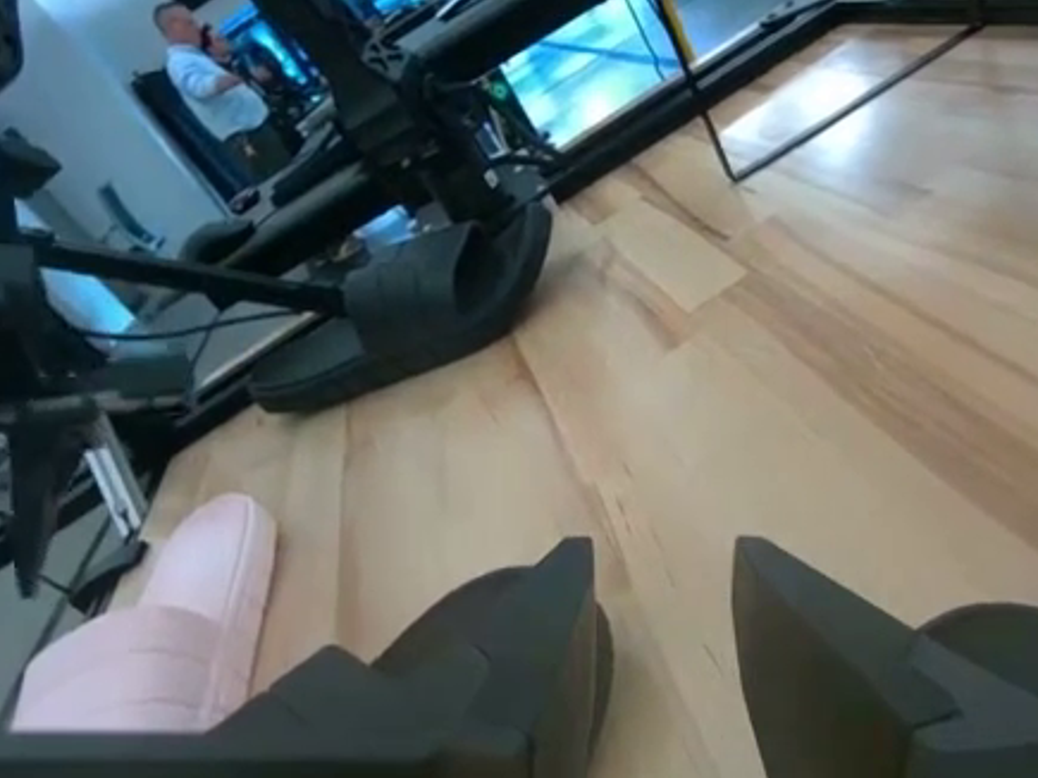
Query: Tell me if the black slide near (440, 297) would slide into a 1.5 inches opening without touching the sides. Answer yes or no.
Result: no
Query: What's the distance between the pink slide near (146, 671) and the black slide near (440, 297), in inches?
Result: 10.9 inches
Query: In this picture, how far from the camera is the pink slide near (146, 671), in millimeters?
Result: 352 millimeters
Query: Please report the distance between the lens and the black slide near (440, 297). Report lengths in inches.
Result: 20.3 inches
